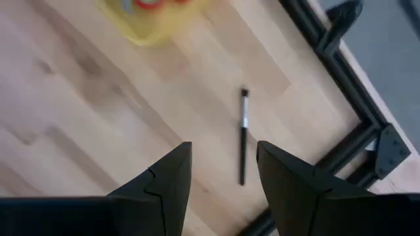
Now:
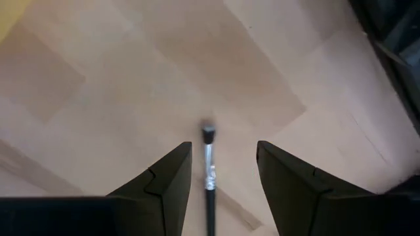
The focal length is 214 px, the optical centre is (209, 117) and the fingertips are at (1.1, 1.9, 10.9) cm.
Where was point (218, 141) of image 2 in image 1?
[249, 97]
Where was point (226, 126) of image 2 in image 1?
[253, 88]
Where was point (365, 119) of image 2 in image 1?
[323, 92]
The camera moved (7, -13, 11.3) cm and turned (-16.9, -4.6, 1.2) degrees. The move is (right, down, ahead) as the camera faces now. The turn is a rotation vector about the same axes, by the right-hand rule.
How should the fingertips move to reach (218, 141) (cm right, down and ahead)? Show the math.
In image 1: (249, 97)
Lens distortion: small
Without the rotation = (249, 97) rotated by (16.9, 4.6, -1.2) degrees = (270, 27)
Shift in y = 27 - 141 = -114 px
Pixels from centre = 27 - 117 = -90 px
Depth = (focal length * move down - pixels from centre * move ahead) / shift = (214 * (-13) - (-90) * 11.3) / (-114) = (-2782 - (-1017)) / (-114) = -1765 / (-114) = 15.5 cm
Right of the camera = (x - centre x) * depth / focal length = (218 - 209) * 15.5 / 214 = 0.7 cm
Down from the camera = (y - centre y) * depth / focal length = (141 - 117) * 15.5 / 214 = 1.7 cm
From the fingertips = (right, down, depth) - fingertips = (0.7, 1.7, 15.5) - (1.1, 1.9, 10.9) = (-0.4, -0.2, 4.6) cm
Between the fingers? no
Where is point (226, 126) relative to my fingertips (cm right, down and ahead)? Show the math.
In image 1: (253, 88)
Lens distortion: small
Without the rotation = (253, 88) rotated by (16.9, 4.6, -1.2) degrees = (275, 16)
Shift in y = 16 - 126 = -110 px
Pixels from centre = 16 - 117 = -101 px
Depth = (focal length * move down - pixels from centre * move ahead) / shift = (214 * (-13) - (-101) * 11.3) / (-110) = (-2782 - (-1141.3)) / (-110) = -1640.7 / (-110) = 14.9 cm
Right of the camera = (x - centre x) * depth / focal length = (226 - 209) * 14.9 / 214 = 1.2 cm
Down from the camera = (y - centre y) * depth / focal length = (126 - 117) * 14.9 / 214 = 0.6 cm
From the fingertips = (right, down, depth) - fingertips = (1.2, 0.6, 14.9) - (1.1, 1.9, 10.9) = (0.1, -1.3, 4.0) cm
Between the fingers? no
